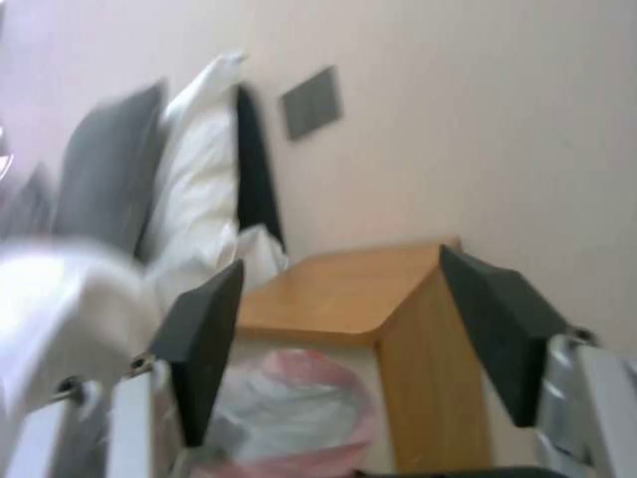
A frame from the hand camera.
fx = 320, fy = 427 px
(1) the surface at (260,322) vs the surface at (488,404), which is further away
Format: JSON
Solution: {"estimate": "surface at (488,404)"}
(2) Is it the case that the surface at (312,341) is closer to the camera than the surface at (361,117)? Format: JSON
Solution: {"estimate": true}
(3) What is the direct line distance between the surface at (488,404) and the surface at (312,341), in millimetres? Format: JSON
Solution: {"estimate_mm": 446}
